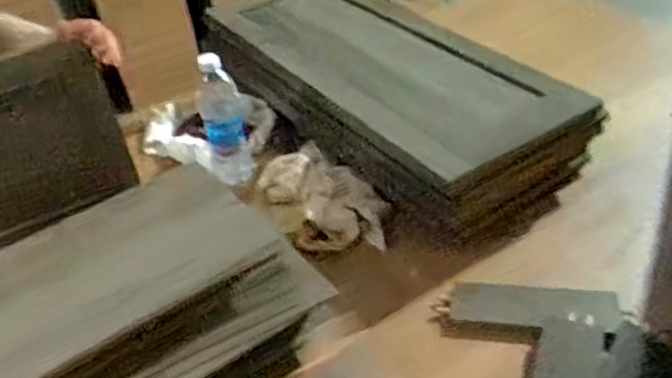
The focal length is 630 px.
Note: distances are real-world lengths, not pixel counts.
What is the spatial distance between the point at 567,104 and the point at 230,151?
52.7 centimetres

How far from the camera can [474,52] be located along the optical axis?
1.03m

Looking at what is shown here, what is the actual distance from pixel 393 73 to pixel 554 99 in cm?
36.0

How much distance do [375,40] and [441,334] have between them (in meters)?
0.58

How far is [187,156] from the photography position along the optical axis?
44.53 inches

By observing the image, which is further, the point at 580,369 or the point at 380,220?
the point at 380,220

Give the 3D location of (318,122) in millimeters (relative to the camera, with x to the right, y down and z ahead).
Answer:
(-31, -115, 1074)

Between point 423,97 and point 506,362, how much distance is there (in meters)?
0.51

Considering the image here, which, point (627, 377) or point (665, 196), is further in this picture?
point (665, 196)

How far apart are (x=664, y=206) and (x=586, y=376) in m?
0.26

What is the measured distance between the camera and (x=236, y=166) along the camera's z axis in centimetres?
110.9

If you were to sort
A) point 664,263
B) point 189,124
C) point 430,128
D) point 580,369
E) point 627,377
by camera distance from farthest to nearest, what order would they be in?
point 189,124 → point 430,128 → point 664,263 → point 580,369 → point 627,377

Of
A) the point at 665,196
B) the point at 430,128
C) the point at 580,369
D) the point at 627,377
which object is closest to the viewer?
the point at 627,377

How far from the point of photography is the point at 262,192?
979 millimetres

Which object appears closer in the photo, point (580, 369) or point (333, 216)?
point (580, 369)

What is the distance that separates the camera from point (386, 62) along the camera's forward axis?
114.5 centimetres

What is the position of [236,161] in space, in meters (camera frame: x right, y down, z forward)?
(-0.177, -0.048, 1.108)

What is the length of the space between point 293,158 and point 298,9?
451mm

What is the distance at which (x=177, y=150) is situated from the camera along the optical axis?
3.763ft

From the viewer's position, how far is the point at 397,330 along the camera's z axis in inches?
32.58

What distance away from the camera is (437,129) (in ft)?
3.54

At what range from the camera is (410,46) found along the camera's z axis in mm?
1079

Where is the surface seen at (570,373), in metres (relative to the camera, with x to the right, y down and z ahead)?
(0.258, 0.203, 0.687)
